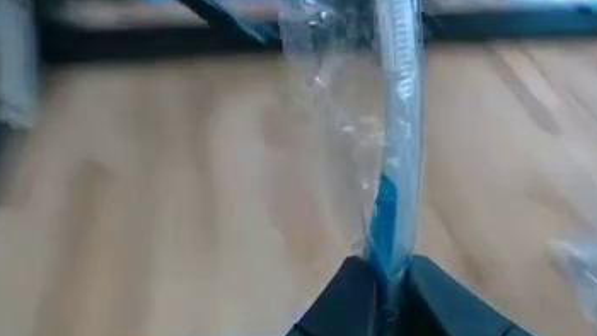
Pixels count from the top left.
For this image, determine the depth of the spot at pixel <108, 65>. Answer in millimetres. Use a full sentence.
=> The estimated depth of the spot at pixel <108, 65> from the camera is 654 mm.
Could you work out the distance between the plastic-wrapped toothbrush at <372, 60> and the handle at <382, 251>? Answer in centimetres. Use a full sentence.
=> The plastic-wrapped toothbrush at <372, 60> and the handle at <382, 251> sit about 3.6 cm from each other.
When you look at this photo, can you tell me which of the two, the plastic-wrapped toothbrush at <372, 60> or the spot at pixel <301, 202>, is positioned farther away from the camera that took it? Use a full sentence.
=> Of the plastic-wrapped toothbrush at <372, 60> and the spot at pixel <301, 202>, the one sitting further away is the spot at pixel <301, 202>.
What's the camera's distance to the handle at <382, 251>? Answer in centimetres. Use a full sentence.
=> Looking through the camera, the handle at <382, 251> is about 9.7 cm away.
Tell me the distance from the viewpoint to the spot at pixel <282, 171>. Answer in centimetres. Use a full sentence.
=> The distance between the lens and the spot at pixel <282, 171> is 50.5 cm.
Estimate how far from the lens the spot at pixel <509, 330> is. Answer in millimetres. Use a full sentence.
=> The estimated depth of the spot at pixel <509, 330> from the camera is 71 mm.
